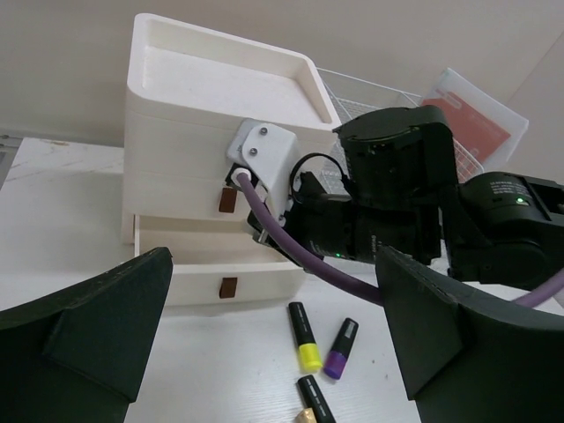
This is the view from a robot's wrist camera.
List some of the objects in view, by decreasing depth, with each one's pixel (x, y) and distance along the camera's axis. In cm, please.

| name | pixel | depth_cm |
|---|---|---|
| white plastic drawer box | [204, 252] | 54.8 |
| black and purple highlighter | [336, 360] | 47.8 |
| black and yellow highlighter | [310, 359] | 46.9 |
| small wooden block | [227, 289] | 46.7 |
| black marker | [312, 396] | 43.3 |
| white plastic drawer box | [190, 88] | 43.0 |

